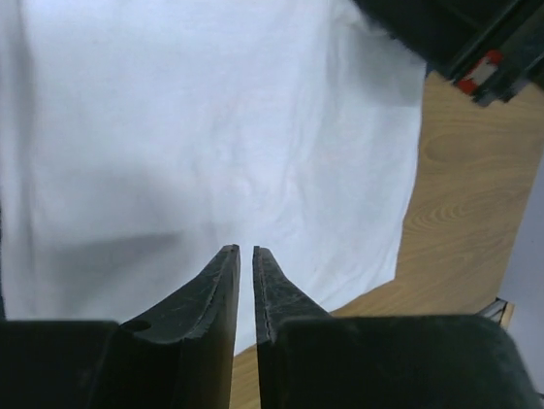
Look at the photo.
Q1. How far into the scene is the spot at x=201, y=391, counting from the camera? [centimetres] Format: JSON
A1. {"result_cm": 7.1}

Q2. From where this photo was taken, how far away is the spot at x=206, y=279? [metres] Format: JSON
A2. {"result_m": 0.104}

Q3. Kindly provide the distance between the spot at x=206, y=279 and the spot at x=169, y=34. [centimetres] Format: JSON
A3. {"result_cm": 11.5}

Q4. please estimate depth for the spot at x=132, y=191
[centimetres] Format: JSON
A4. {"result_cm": 17.1}

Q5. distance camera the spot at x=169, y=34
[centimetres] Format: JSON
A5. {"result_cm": 16.4}

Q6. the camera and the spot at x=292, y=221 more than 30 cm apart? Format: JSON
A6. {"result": false}

